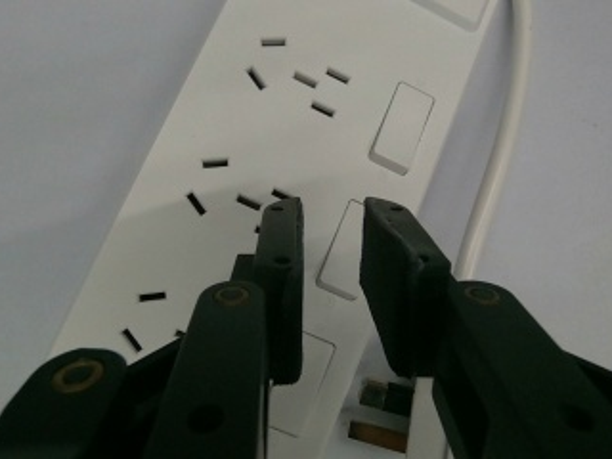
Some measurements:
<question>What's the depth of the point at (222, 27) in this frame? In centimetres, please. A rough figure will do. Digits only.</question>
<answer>13</answer>
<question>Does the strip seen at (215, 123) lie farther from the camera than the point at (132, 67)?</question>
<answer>Nope.</answer>
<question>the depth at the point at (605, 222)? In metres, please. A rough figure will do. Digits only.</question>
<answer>0.17</answer>
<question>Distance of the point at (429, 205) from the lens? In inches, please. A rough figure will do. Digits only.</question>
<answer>6</answer>
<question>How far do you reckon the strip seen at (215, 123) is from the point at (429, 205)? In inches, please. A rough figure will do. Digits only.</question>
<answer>3</answer>
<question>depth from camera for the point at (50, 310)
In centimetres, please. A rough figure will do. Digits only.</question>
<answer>14</answer>
